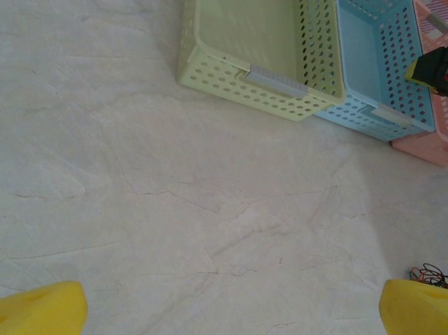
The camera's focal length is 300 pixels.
[INFO] the blue basket at (387, 108) left/right of gripper: right
[INFO] the yellow basket at (263, 55) fingertip range (metres): 0.418
[INFO] axial distance tip to the blue basket at (387, 108) (metres): 0.355
